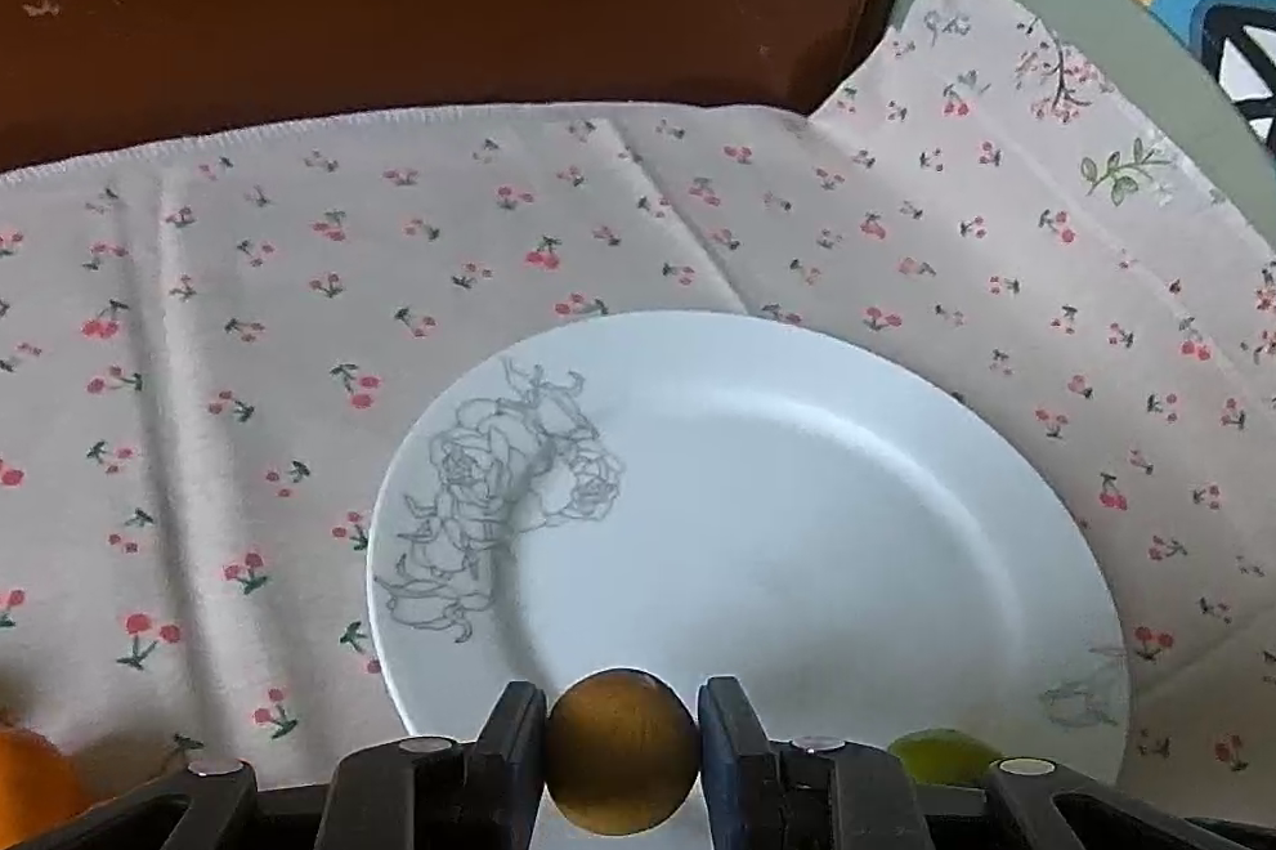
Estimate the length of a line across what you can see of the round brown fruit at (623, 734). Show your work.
Real span ~ 2.5 cm
Endpoints: (623, 670), (623, 836)
Span in pixels = 836 - 670 = 166 px
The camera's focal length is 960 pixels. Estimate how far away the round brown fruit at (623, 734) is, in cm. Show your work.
Distance = focal length * real span / span in pixels = 960 * 2.5 / 166 = 14.5 cm
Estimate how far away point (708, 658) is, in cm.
22.7
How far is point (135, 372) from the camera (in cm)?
25.5
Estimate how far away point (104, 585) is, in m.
0.209
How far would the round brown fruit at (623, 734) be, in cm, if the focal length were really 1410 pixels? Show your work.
Distance = focal length * real span / span in pixels = 1410 * 2.5 / 166 = 21.2 cm
